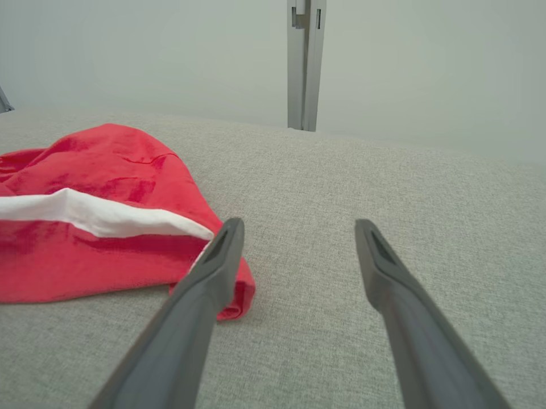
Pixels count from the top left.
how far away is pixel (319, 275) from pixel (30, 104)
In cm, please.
Looks like 117.1 cm.
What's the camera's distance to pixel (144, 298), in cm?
I'd say 19.3 cm.
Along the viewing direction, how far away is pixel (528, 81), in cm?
51.4 cm.
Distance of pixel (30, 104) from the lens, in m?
Pixel (30, 104) sits about 0.933 m away.
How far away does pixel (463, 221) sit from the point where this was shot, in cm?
It's roughly 24.1 cm from the lens.
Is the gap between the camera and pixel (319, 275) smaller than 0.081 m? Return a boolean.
False
